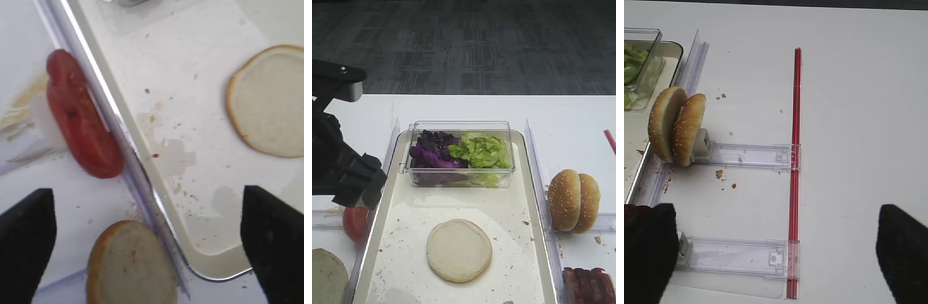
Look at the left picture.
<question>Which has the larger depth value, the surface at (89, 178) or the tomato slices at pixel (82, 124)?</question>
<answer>The surface at (89, 178).</answer>
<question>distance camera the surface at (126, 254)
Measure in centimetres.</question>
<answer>22 centimetres.</answer>
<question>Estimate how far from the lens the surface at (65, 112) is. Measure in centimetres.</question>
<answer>19 centimetres.</answer>
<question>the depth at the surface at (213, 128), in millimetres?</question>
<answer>260 millimetres.</answer>
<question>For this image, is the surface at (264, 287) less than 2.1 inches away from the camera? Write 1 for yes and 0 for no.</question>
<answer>0</answer>
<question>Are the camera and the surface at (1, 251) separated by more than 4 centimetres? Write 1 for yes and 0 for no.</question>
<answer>1</answer>
